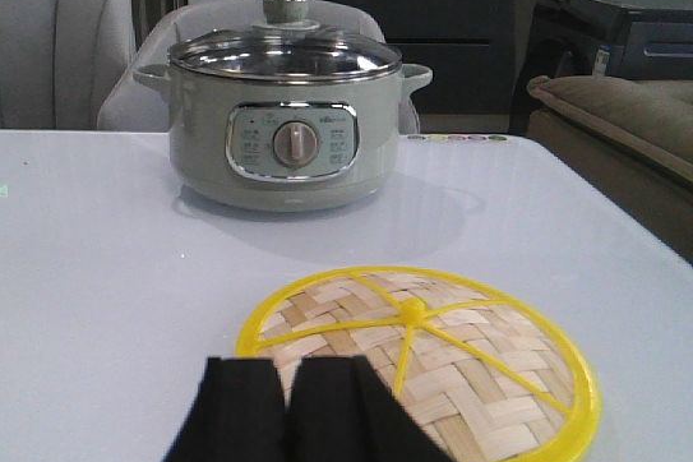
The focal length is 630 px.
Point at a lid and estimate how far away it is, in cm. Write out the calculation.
Location: (438, 364)
Endpoints: (280, 289), (593, 439)
Span in pixels = √((593 - 280)² + (439 - 289)²) = 347 px
Actual span ≈ 21.7 cm
Depth = focal length · actual span / span in pixels = 630 · 21.7 / 347 = 39.4 cm
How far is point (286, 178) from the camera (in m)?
0.57
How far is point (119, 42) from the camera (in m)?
1.33
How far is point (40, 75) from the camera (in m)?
1.46
